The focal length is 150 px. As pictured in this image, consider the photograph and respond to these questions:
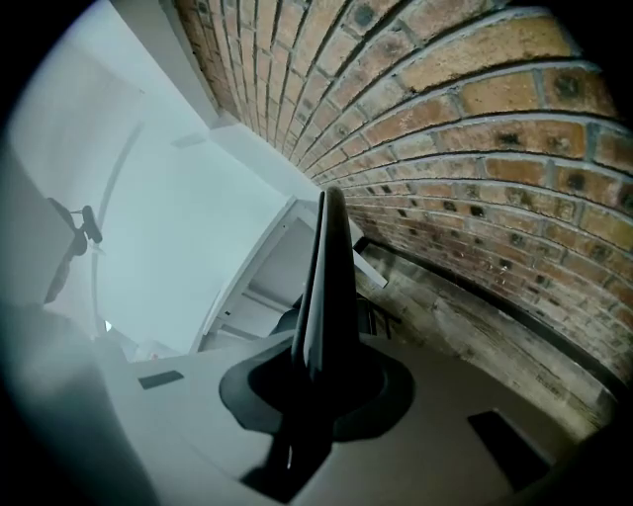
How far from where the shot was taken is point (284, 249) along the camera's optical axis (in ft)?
3.726

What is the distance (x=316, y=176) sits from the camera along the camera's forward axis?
741 mm

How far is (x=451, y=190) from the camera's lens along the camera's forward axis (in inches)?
9.37

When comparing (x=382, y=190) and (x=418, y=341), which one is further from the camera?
(x=418, y=341)

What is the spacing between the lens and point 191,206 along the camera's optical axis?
2.623 feet

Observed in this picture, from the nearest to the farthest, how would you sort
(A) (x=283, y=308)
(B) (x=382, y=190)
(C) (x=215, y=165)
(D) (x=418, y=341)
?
(B) (x=382, y=190) < (D) (x=418, y=341) < (C) (x=215, y=165) < (A) (x=283, y=308)

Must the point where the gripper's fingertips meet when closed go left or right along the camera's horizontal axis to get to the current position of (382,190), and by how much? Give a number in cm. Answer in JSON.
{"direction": "right", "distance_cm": 21.9}

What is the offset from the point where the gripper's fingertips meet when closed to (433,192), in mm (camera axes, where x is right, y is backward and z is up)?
(281, -180, 211)

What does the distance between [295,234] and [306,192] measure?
0.338 metres

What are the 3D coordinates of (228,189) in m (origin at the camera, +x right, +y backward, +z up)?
(-0.576, -0.813, 0.441)

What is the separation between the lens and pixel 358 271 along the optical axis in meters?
1.096

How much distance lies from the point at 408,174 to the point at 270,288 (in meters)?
1.206

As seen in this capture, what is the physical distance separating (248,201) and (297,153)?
446 mm

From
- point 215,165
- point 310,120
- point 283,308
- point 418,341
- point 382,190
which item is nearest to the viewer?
point 310,120

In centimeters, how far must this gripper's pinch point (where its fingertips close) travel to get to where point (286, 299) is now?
129.1

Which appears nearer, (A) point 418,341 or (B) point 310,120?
(B) point 310,120

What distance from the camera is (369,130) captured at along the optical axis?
0.861 ft

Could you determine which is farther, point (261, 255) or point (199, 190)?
point (199, 190)

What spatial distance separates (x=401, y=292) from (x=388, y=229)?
1.147ft

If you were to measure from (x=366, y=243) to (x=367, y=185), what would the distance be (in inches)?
28.55

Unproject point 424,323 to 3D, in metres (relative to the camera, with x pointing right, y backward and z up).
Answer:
(0.485, -0.566, -0.302)

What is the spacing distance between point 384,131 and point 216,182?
38.78 inches

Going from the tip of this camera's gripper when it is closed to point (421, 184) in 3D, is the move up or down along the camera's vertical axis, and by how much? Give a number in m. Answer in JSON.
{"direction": "up", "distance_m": 0.232}

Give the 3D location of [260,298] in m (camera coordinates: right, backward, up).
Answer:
(-0.492, -1.176, -0.344)

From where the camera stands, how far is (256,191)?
0.854m

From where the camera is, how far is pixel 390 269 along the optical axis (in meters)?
0.885

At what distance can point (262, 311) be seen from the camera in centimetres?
125.6
